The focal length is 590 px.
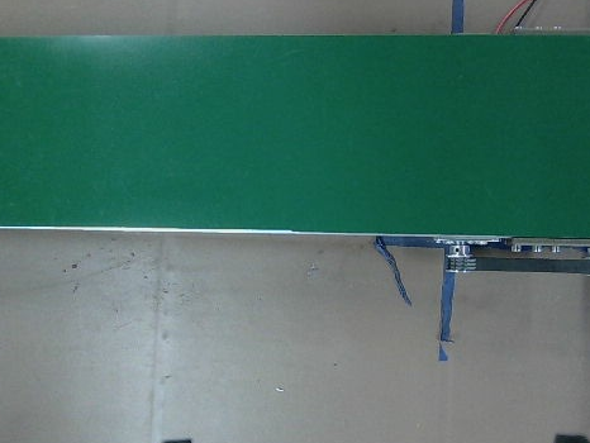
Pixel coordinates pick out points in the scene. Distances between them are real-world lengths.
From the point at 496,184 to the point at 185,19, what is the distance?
308 mm

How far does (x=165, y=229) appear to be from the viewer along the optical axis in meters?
0.451

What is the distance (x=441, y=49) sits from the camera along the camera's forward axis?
1.429 ft

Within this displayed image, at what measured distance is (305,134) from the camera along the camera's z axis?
17.47 inches

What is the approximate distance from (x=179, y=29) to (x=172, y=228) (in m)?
0.195

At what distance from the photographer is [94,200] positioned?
0.458m

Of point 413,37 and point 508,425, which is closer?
point 413,37

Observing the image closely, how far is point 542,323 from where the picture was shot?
48.4 centimetres

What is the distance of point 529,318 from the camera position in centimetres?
48.6

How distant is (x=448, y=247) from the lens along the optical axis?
1.480ft

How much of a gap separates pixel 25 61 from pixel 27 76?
0.012 m

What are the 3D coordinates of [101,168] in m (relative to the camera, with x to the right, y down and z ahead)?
(-0.147, -0.040, 0.459)

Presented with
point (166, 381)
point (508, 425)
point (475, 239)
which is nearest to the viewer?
point (475, 239)

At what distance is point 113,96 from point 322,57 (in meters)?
0.163

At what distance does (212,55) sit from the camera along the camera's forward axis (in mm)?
455

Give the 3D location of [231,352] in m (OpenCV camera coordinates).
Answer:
(-0.056, 0.114, 0.514)

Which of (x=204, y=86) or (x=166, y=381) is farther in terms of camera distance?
(x=166, y=381)

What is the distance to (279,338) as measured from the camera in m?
0.510

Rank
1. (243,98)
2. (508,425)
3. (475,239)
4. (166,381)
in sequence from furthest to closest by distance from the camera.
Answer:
(166,381)
(508,425)
(243,98)
(475,239)

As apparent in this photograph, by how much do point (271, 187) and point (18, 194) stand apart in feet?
0.643

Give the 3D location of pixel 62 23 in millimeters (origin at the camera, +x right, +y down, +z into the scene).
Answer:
(-209, -178, 547)

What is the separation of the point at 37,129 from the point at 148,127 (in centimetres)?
8.8

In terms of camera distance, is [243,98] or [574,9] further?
[574,9]
